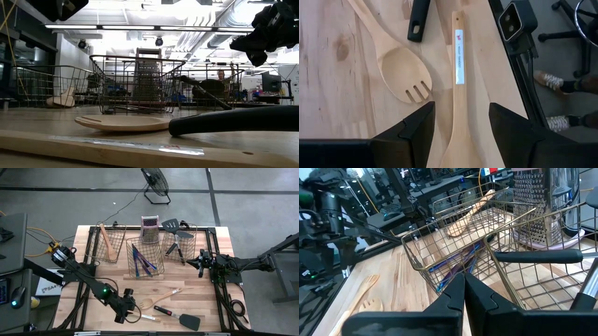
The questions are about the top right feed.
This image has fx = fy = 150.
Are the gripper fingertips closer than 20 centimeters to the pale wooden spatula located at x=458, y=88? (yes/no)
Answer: Yes
